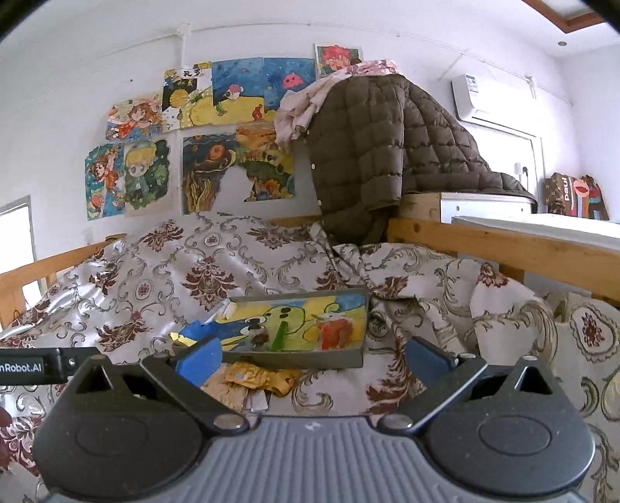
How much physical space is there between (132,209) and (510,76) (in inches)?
103.42

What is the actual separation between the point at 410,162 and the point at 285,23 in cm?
112.0

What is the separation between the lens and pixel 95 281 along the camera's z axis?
2.338 feet

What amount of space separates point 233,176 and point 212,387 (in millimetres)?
1085

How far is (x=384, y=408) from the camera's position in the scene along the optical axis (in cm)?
31.6

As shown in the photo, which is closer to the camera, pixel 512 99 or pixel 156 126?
pixel 156 126

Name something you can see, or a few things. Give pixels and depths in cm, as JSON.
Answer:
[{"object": "crumpled gold wrapper", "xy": [259, 378], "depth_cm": 39.5}]

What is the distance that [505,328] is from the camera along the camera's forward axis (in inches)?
10.83

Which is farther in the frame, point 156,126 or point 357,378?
point 156,126

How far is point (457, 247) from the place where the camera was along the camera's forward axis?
0.54 meters

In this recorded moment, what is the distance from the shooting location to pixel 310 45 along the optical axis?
116.9 centimetres

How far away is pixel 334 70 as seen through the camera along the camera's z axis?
1.22 meters

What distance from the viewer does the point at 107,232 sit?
1165mm

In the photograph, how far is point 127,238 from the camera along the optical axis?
0.98 metres

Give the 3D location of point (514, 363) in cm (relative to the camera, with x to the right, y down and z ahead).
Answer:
(21.2, 10.1, 23.7)

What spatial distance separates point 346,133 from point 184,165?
77.8 centimetres

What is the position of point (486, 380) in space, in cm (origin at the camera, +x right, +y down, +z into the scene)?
(5.2, 3.3, 7.0)

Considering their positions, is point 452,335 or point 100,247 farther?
point 100,247
